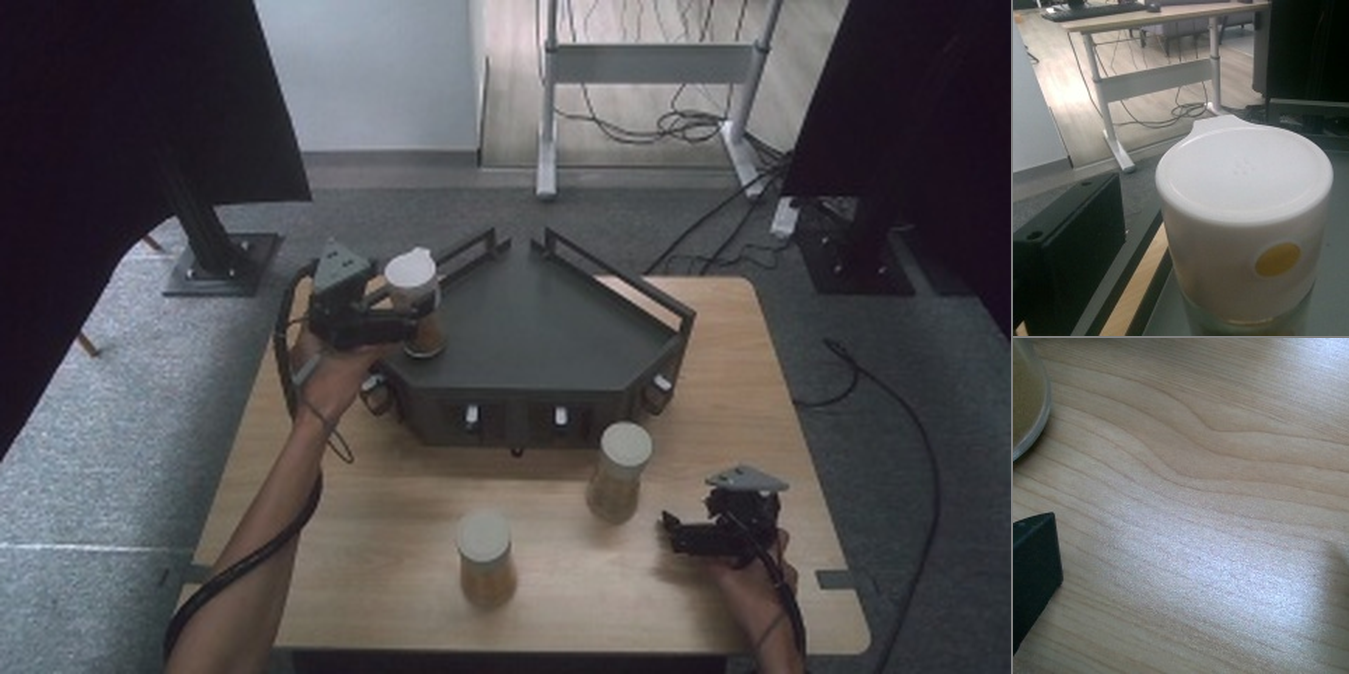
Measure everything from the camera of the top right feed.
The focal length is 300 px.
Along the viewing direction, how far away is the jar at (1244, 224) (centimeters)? 7.4 centimeters
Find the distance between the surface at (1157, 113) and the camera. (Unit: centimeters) 246.1 centimeters
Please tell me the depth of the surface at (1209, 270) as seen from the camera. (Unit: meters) 0.087 meters
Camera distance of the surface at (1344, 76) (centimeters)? 112.5 centimeters
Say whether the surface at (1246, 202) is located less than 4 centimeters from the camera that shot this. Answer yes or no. no
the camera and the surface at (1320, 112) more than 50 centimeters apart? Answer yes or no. no
